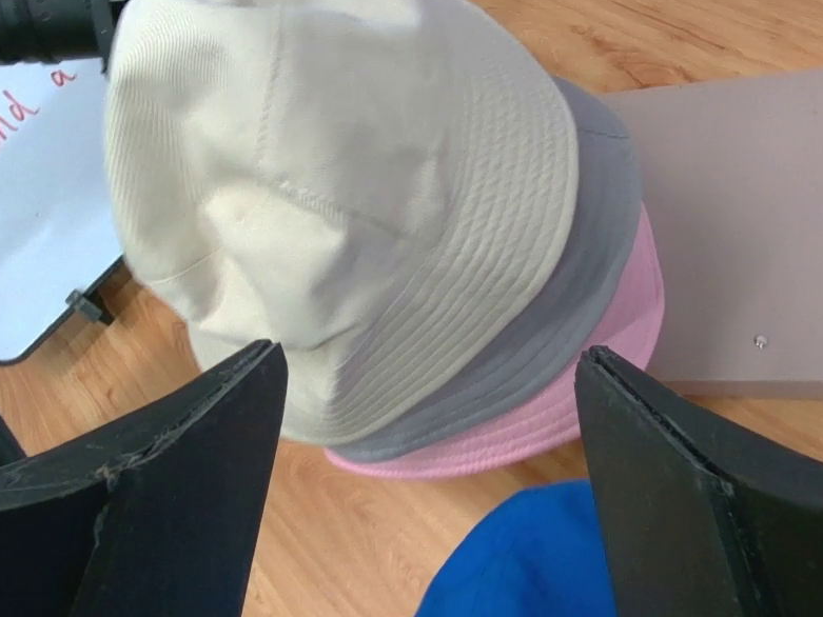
Would a 0.2 m advance along the gripper axis move the fingertips beyond the level of the grey brim at column 534, row 346? Answer yes or no. Answer: yes
After a forward step of 0.05 m, would the gripper's fingertips sit short of the pink brim at column 539, row 425? Answer yes or no. Answer: yes
is the pink brim at column 539, row 425 right of your jaws? Answer yes or no. Answer: yes
Is the beige hat to the right of the gripper? Answer yes or no. Answer: no
The grey brim at column 534, row 346 is fixed in place; which horizontal direction should the beige hat be shifted to reach it? Answer: right
